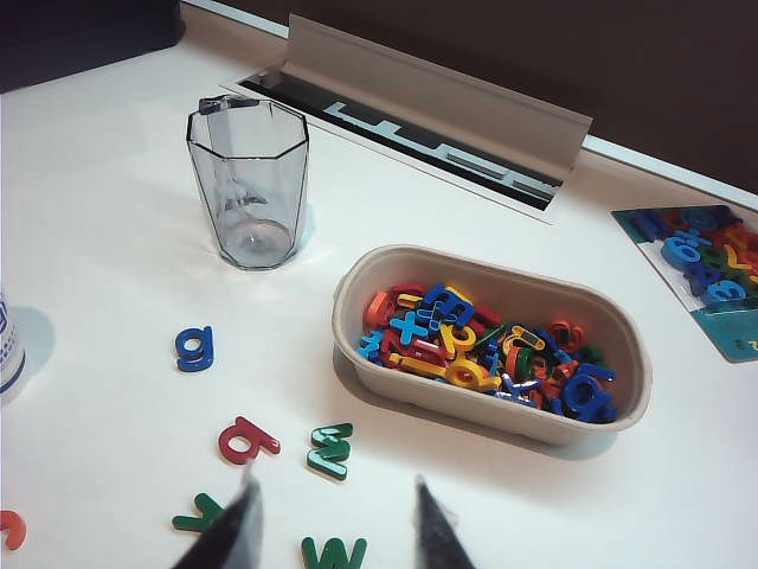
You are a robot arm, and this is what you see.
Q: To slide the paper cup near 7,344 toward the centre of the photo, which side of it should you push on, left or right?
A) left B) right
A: A
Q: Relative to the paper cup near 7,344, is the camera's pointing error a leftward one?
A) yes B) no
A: B
